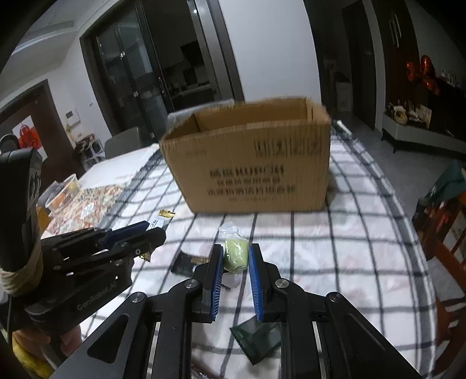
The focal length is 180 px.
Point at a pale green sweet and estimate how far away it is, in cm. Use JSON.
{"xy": [236, 247], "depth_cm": 12.6}
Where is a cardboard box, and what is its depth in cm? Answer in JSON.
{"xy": [245, 157], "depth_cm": 22.0}
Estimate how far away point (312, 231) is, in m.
0.245
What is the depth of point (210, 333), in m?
0.168
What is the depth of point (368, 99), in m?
1.821
